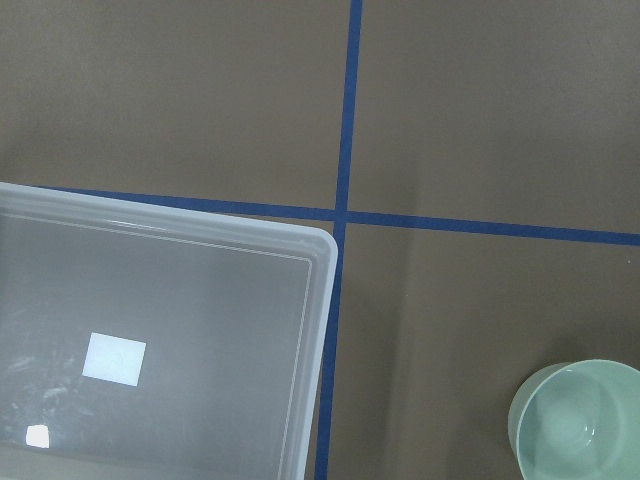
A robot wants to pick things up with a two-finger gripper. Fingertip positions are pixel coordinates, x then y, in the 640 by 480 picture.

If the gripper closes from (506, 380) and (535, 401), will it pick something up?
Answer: Yes

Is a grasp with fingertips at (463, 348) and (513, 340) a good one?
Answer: No

